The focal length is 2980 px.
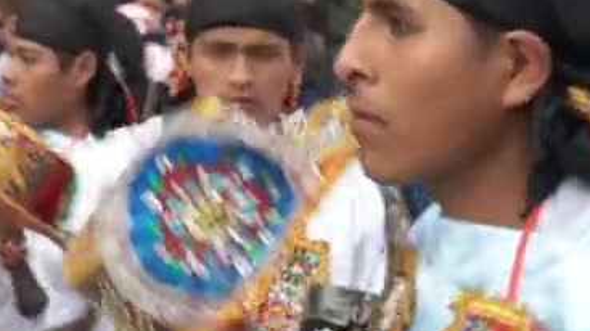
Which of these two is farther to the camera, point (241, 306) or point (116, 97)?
point (116, 97)

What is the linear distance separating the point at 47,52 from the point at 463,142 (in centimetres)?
341

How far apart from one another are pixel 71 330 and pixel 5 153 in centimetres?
65

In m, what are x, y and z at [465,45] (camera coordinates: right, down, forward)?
(0.17, -0.12, 3.00)

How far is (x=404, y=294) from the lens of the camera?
3.09 metres

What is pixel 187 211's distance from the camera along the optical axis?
2.96 metres

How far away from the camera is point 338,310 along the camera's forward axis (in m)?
3.39

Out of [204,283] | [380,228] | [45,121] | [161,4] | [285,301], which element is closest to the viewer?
[204,283]

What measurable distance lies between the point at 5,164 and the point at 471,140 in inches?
41.0

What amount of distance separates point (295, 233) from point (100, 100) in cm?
321

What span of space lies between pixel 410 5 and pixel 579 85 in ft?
0.63

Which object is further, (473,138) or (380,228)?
(380,228)

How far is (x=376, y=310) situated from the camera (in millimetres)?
3128

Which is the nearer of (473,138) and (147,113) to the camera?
(473,138)

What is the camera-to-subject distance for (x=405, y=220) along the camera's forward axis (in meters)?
3.79

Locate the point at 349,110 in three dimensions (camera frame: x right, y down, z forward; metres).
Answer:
(0.06, -0.06, 3.03)

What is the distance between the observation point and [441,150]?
3012 millimetres

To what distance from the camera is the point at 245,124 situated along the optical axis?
3.04 metres

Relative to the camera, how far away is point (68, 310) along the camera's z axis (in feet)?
15.4

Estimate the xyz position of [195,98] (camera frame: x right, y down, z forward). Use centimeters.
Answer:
(-18, -12, 541)

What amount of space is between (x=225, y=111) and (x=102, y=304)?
381 millimetres

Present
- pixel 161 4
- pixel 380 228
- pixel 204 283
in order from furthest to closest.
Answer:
pixel 161 4 → pixel 380 228 → pixel 204 283

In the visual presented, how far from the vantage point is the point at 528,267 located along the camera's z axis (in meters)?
2.98
